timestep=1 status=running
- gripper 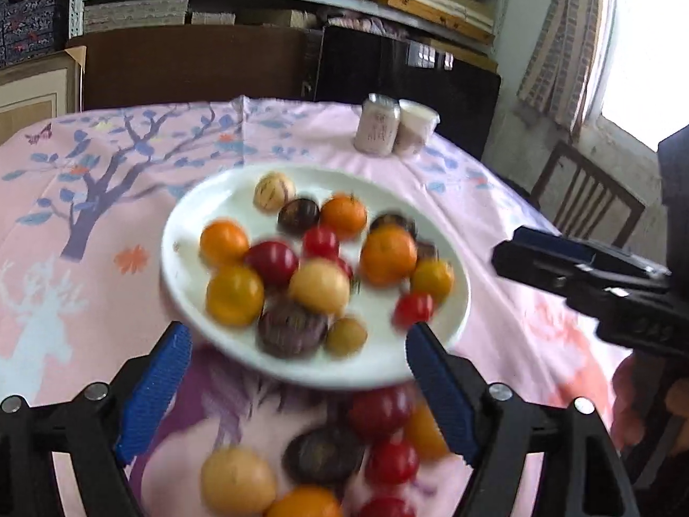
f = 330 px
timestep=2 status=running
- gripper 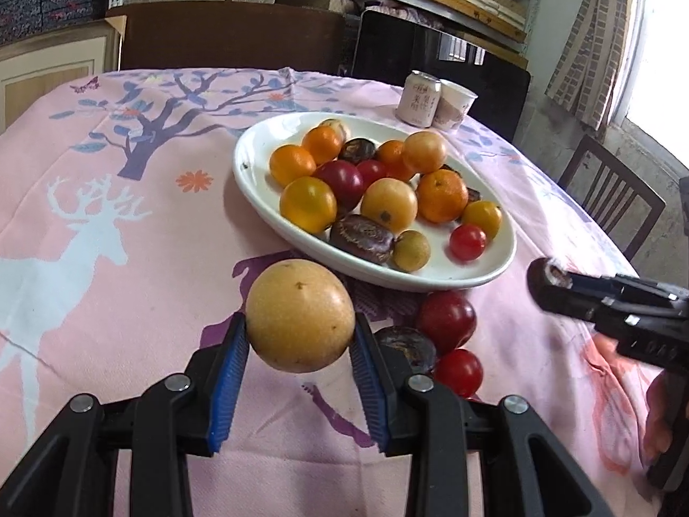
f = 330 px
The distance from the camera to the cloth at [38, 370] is 12.0cm.
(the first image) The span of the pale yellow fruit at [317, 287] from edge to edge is 4.2cm.
